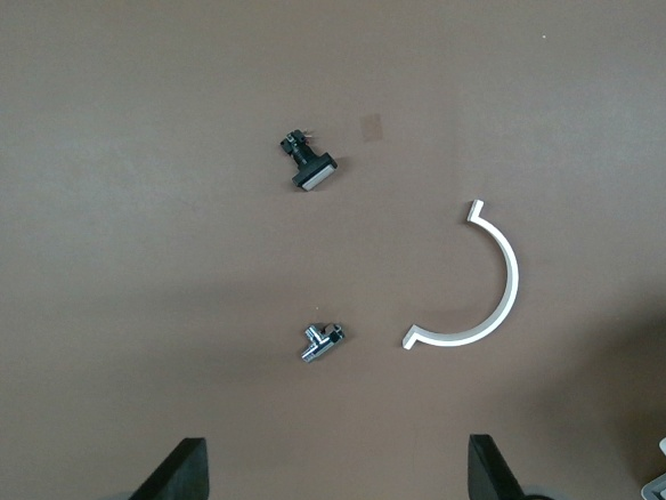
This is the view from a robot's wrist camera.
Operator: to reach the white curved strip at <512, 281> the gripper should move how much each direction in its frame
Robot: 180 mm to the right, 28 mm up and 361 mm forward, relative to the hand.
